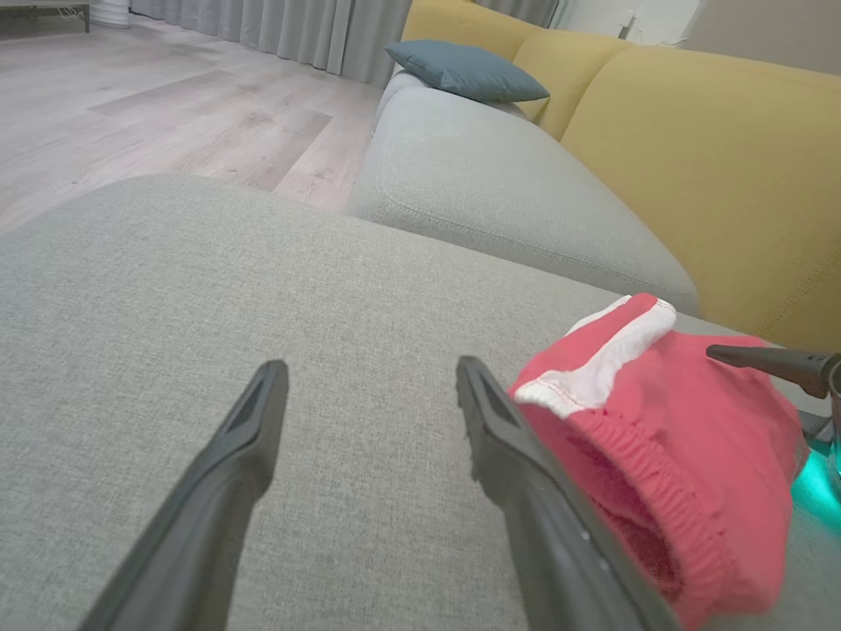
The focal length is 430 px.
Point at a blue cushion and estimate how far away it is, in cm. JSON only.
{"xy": [466, 71], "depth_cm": 147.3}
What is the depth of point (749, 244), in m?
0.643
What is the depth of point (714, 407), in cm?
26.9
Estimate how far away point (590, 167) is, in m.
1.208
